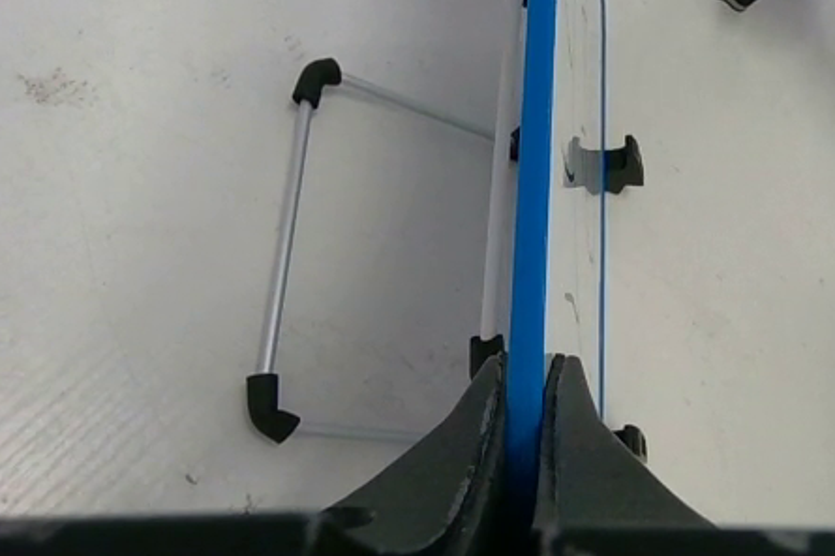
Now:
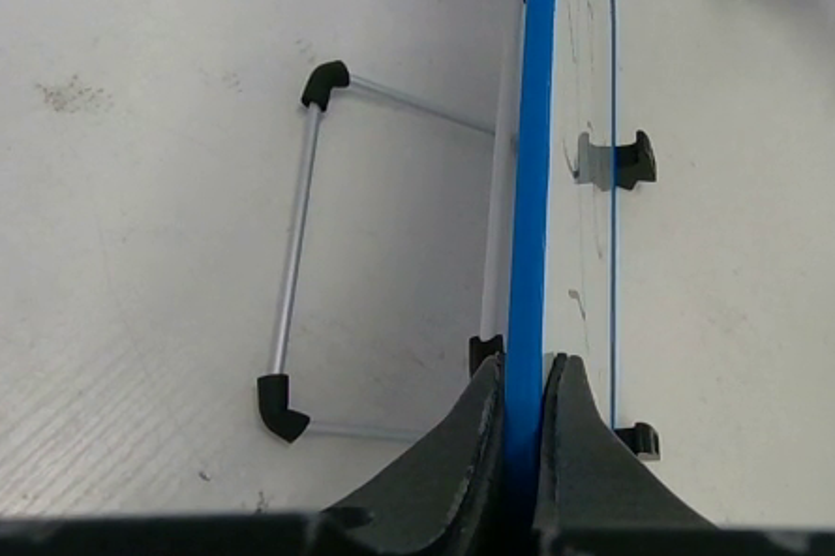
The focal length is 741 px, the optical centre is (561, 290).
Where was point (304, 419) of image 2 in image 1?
[294, 420]
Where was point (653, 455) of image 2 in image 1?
[641, 457]
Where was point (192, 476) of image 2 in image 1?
[178, 479]
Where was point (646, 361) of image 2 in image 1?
[632, 365]
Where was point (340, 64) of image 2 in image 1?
[332, 62]
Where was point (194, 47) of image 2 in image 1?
[181, 41]
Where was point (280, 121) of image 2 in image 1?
[269, 118]
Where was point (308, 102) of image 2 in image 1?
[299, 99]
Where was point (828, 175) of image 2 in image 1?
[808, 182]
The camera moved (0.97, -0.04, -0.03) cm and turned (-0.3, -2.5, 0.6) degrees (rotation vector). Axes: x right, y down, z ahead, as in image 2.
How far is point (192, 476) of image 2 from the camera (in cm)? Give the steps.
Same point in image 1: (178, 479)
Lens distortion: small
Corrected for the turn = (178, 479) rotated by (0.3, 2.5, -0.6) degrees = (220, 475)
Disparity in x = 220 - 192 = 28 px
Pixels from centre = 220 - 561 = -341 px
Depth = (focal length * move right - pixels from centre * move ahead) / disparity = (741 * 0.97 - (-341) * (-0.03)) / 28 = (718.77 - 10.23) / 28 = 708.54 / 28 = 25.3 cm
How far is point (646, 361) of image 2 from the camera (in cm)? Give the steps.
Same point in image 1: (632, 365)
Lens distortion: small
Corrected for the turn = (632, 365) rotated by (0.3, 2.5, -0.6) degrees = (666, 361)
Disparity in x = 666 - 646 = 20 px
Pixels from centre = 666 - 561 = 105 px
Depth = (focal length * move right - pixels from centre * move ahead) / disparity = (741 * 0.97 - 105 * (-0.03)) / 20 = (718.77 - (-3.15)) / 20 = 721.92 / 20 = 36.1 cm
